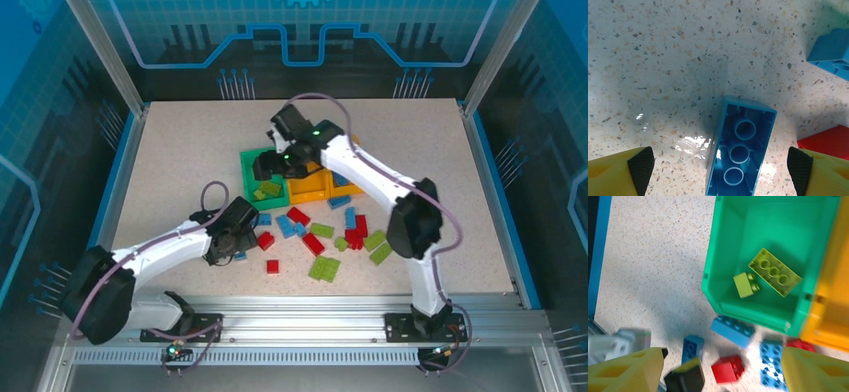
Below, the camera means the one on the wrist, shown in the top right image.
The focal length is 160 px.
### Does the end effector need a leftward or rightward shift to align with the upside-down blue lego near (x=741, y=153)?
Right

